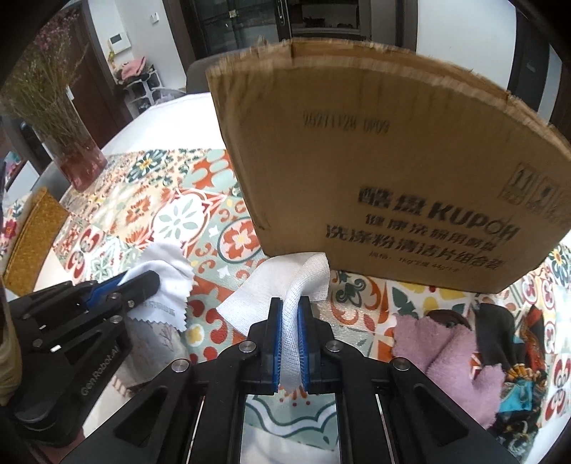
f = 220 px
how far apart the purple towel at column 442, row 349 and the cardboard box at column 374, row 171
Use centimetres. 13.3 cm
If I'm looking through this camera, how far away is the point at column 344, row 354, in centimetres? 7.0 cm
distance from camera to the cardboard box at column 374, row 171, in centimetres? 8.6 cm
